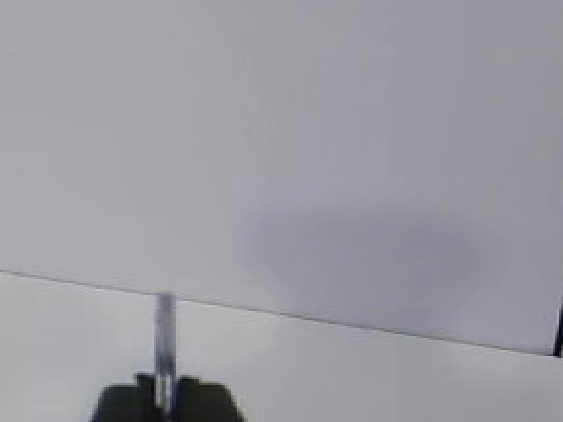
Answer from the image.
The 3D distance between the point at (x=283, y=117) and the point at (x=177, y=250) comes to 10 cm.
The distance between the lens and the point at (x=561, y=99) is 35 cm.
In camera coordinates, the point at (x=471, y=214) has a depth of 40 cm.
From the viewpoint of this photo, the point at (x=283, y=117) is 39 cm away.
Of the point at (x=177, y=250) and the point at (x=406, y=95), the one sitting further away is the point at (x=177, y=250).
The segment joining the point at (x=471, y=214) and the point at (x=561, y=99) has a length of 6 cm.
The point at (x=328, y=138) sits 39 cm from the camera.
